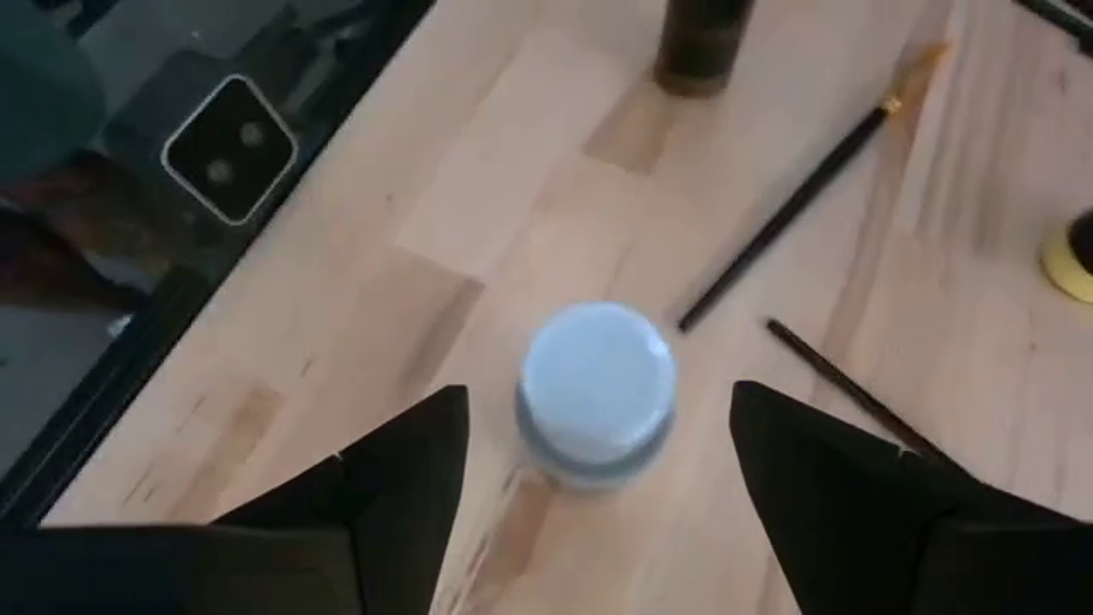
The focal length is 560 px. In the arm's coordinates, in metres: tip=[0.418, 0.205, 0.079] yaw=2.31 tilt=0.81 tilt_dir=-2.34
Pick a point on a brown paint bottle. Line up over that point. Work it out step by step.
Brown paint bottle: pixel (701, 58)
Spot straight below the gripper: (611, 402)
Error right in the picture ≈ 0.044 m
Error up in the picture ≈ 0.156 m
Picture right, in the arm's axes = (cos(yaw), sin(yaw)) = (cos(2.31), sin(2.31)) = (-0.674, 0.739)
Picture up, in the arm's axes = (-sin(yaw), cos(yaw)) = (-0.739, -0.674)
Move = error right × picture right + error up × picture up = 0.044 × (-0.674, 0.739) + 0.156 × (-0.739, -0.674) = (-0.145, -0.073) m
New position = tip + move = (0.418, 0.205) + (-0.145, -0.073) = (0.273, 0.132) m
Length of the move = √((-0.145)² + (-0.073)²) = 0.162 m
Lined up before the move (within 0.02 m)? 0.162 ≥ 0.02, so no
